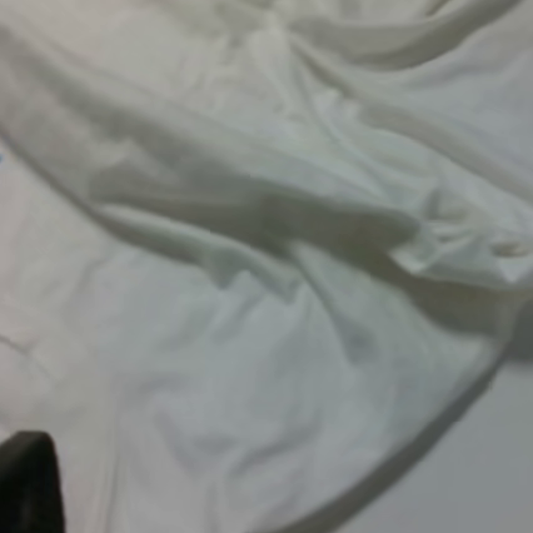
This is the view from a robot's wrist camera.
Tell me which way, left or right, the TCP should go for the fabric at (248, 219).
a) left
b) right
a
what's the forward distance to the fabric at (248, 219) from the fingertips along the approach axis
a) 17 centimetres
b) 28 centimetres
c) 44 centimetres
b
